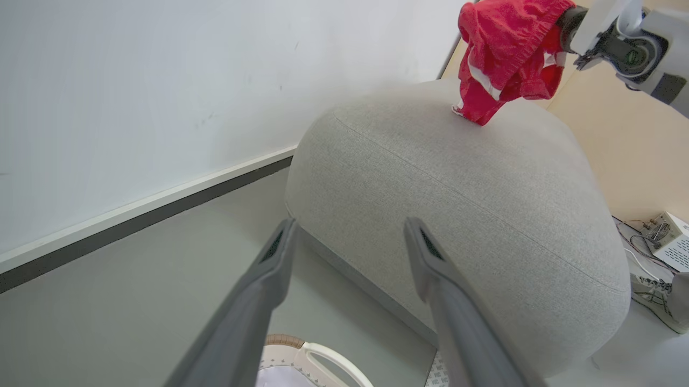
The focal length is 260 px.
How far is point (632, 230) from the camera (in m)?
1.28
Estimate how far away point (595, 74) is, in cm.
112.4
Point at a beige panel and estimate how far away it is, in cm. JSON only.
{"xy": [635, 150], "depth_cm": 116.5}
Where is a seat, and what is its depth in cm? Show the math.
Pixel: (457, 215)
Endpoints: (336, 106), (618, 329)
Apparent size = √((618 - 336)² + (329 - 106)²) = 360 px
Real size ≈ 51.2 cm
Distance from the camera = focal length × real size / apparent size = 260 × 51.2 / 360 = 37.0 cm
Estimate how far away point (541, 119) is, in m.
0.64
